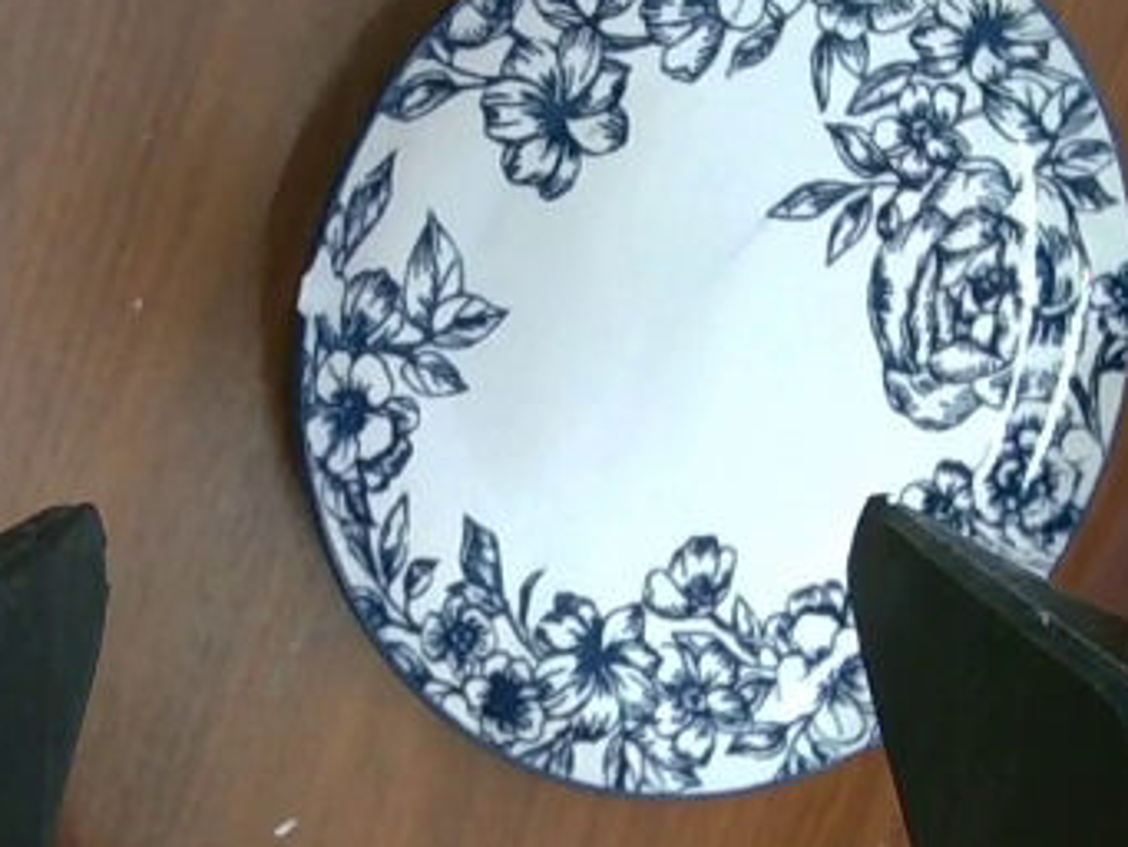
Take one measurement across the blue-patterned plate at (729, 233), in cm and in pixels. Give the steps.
Actual size ≈ 21.2 cm
Opposite edges: (380, 651), (1038, 4)
Size in the image = √((1038 − 380)² + (651 − 4)²) = 923 px
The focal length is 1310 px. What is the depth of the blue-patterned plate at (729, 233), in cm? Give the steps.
Depth = focal length × actual size ÷ size in the image = 1310 × 21.2 ÷ 923 = 30.1 cm
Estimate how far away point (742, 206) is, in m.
0.306
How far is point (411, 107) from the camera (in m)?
0.265
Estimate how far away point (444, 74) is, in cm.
26.6
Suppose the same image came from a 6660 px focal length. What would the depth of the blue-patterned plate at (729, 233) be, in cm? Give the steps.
Depth = focal length × actual size ÷ size in the image = 6660 × 21.2 ÷ 923 = 153.0 cm
